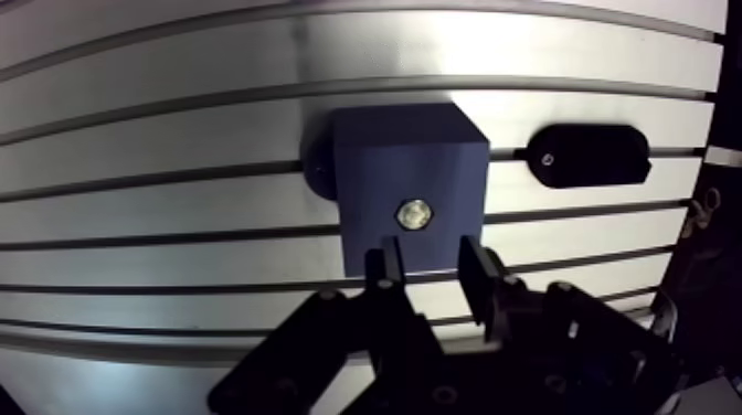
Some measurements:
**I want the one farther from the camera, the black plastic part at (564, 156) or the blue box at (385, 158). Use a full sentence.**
Seen from the camera, of the black plastic part at (564, 156) and the blue box at (385, 158) the further one is the black plastic part.

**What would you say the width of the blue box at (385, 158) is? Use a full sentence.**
The width across the blue box at (385, 158) works out to 0.073 meters.

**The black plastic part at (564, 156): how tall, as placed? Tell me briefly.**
The black plastic part at (564, 156) stands 0.036 meters high.

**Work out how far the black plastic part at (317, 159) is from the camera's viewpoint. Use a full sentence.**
The black plastic part at (317, 159) is at a depth of 0.256 meters.

